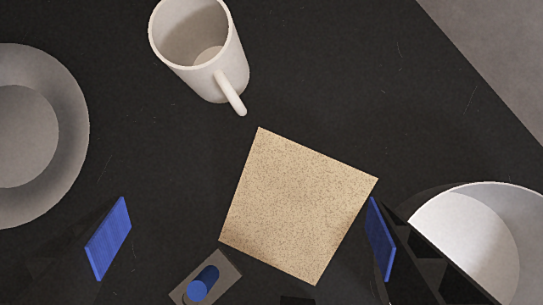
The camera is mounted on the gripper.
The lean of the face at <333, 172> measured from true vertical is 61 degrees.
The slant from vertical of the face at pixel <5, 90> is 90 degrees.
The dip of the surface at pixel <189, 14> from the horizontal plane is 90 degrees.
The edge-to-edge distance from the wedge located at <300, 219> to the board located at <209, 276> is 0.6cm.
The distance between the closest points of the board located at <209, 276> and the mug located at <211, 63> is 14.8cm.
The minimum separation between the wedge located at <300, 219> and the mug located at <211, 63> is 2.1cm.
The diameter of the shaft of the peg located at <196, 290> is 1.9cm.
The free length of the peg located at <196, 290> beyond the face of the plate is 5.3cm.
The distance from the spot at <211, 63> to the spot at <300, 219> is 17.3cm.
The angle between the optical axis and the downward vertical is 6 degrees.
